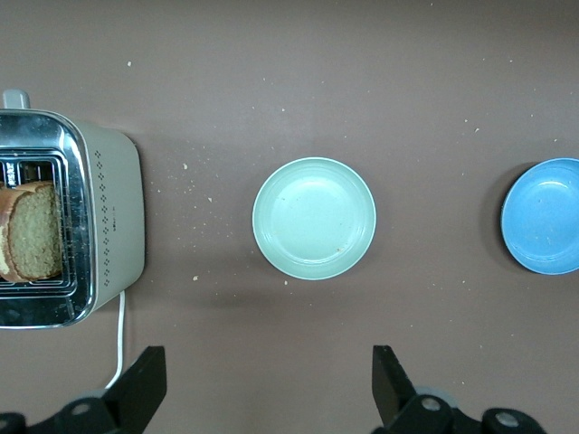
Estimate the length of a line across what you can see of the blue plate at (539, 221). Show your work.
Actual span: about 18.4 cm
Opposite edges: (540, 164), (540, 272)
Span in the image = 272 - 164 = 108 px
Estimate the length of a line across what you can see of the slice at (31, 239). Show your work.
Actual span: about 10.5 cm
Opposite edges: (31, 183), (31, 280)
Span in the image = 280 - 183 = 97 px
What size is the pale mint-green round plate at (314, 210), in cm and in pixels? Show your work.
Actual span: about 19.9 cm
Opposite edges: (252, 218), (375, 218)
Span in the image = 375 - 252 = 123 px
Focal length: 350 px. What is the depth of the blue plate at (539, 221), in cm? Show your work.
Depth = focal length * actual span / span in the image = 350 * 18.4 / 108 = 59.6 cm
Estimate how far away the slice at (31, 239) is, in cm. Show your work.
Depth = focal length * actual span / span in the image = 350 * 10.5 / 97 = 37.9 cm
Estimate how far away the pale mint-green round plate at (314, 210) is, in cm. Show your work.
Depth = focal length * actual span / span in the image = 350 * 19.9 / 123 = 56.6 cm
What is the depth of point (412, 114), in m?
0.573
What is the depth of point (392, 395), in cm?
11.8
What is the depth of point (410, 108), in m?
0.572
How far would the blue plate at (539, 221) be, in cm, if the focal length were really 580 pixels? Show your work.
Depth = focal length * actual span / span in the image = 580 * 18.4 / 108 = 98.8 cm
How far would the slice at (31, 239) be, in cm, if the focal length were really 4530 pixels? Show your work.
Depth = focal length * actual span / span in the image = 4530 * 10.5 / 97 = 490.4 cm
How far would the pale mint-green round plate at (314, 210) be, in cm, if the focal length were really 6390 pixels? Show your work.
Depth = focal length * actual span / span in the image = 6390 * 19.9 / 123 = 1033.8 cm
